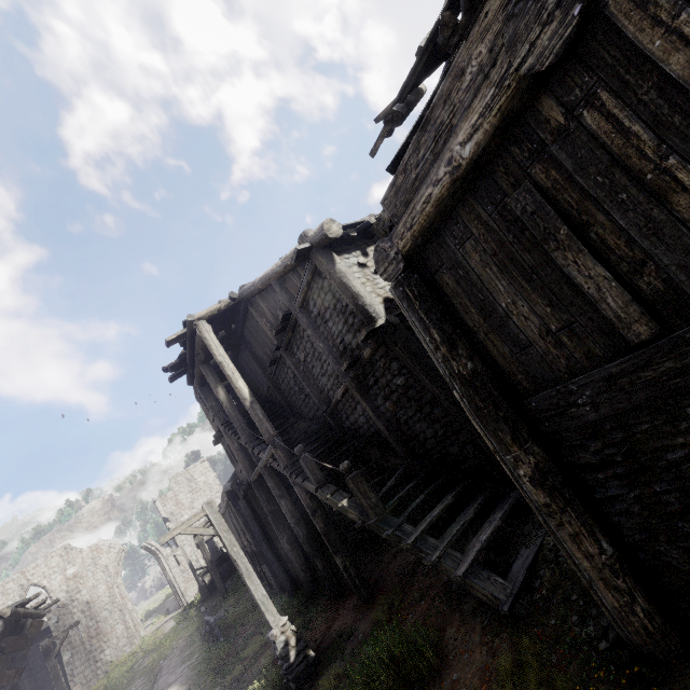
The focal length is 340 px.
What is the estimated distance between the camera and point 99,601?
96.0 ft

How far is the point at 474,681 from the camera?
4.75m

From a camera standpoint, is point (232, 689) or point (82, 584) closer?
point (232, 689)

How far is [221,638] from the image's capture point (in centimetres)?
1580

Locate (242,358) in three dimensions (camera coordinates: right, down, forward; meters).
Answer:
(-4.93, 0.65, 16.52)

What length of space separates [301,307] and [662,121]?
925cm

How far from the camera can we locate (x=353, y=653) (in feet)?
25.0

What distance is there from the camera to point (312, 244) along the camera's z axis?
9023 mm

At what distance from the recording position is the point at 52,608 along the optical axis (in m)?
24.8

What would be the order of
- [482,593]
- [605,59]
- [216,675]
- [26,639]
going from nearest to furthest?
[605,59] → [482,593] → [216,675] → [26,639]

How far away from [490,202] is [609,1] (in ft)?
4.59

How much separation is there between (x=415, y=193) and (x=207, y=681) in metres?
16.8

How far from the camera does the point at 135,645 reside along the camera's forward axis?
28766 mm

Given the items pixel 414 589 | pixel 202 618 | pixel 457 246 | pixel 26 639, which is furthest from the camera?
pixel 202 618

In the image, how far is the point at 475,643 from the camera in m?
5.32

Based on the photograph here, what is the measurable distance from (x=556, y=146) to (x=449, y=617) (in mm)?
7483

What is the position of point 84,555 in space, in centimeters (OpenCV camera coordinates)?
(-2319, 1878, 3073)

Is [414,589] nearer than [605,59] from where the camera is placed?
No

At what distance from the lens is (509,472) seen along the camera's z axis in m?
3.86

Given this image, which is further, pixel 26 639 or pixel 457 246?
pixel 26 639

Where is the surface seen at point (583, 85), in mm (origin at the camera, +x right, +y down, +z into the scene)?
(1720, -1867, 2484)

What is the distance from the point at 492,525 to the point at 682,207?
19.5 ft

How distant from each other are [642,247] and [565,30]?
1.59 metres
